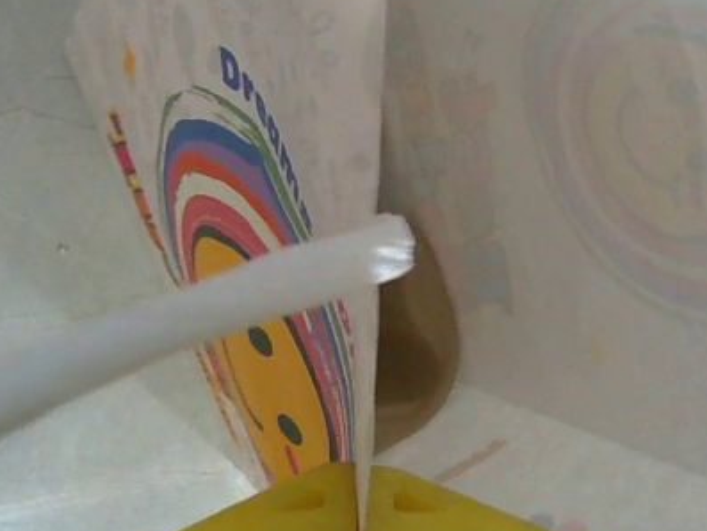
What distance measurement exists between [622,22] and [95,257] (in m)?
0.240

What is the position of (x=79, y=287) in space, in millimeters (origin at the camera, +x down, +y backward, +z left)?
(9, -301, 118)

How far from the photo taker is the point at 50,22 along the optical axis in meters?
0.289

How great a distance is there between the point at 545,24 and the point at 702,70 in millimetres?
64

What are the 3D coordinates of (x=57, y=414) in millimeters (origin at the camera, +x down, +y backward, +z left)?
(63, -300, 126)

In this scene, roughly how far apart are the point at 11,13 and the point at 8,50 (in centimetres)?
1.6

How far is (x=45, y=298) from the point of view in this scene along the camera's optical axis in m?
0.295

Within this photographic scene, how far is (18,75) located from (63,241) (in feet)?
0.232

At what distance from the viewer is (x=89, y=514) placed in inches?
12.17

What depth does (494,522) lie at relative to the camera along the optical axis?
0.073 m

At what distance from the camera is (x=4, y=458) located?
0.292 m

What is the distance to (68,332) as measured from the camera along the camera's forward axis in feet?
0.983

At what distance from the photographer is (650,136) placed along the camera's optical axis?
0.278m

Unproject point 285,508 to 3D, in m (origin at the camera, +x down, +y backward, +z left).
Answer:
(0.027, -0.078, 0.007)

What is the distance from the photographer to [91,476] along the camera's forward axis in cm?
30.8

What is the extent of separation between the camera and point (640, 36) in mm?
275
